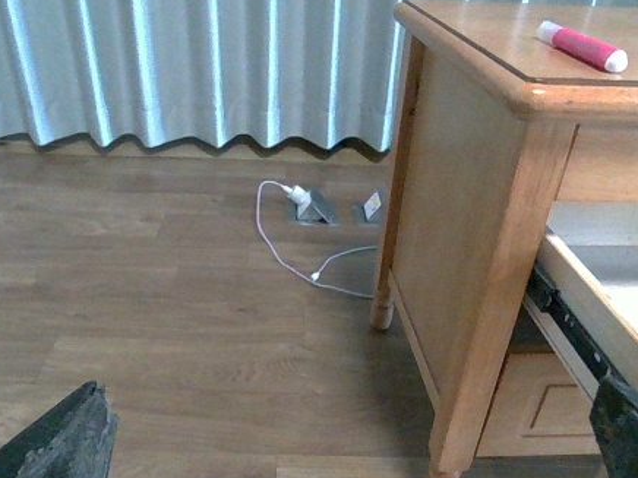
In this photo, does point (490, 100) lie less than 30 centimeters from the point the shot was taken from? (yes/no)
No.

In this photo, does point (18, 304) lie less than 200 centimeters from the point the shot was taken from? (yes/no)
Yes.

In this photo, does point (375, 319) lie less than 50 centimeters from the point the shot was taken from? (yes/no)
No.

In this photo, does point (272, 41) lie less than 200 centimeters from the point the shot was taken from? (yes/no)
Yes.

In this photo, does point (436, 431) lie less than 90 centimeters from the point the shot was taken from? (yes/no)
Yes.

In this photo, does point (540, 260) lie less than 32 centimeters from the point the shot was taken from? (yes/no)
No.

